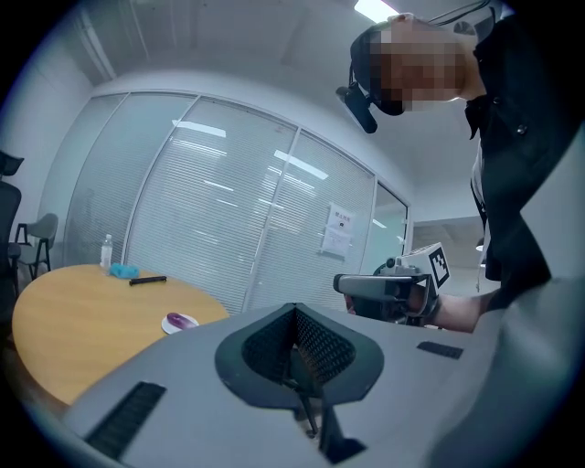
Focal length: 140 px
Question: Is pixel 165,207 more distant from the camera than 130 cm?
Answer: no

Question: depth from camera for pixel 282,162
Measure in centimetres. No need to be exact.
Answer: I'd say 114 cm.

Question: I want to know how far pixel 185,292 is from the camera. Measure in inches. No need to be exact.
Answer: Close to 27 in.

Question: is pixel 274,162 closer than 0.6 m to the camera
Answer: no

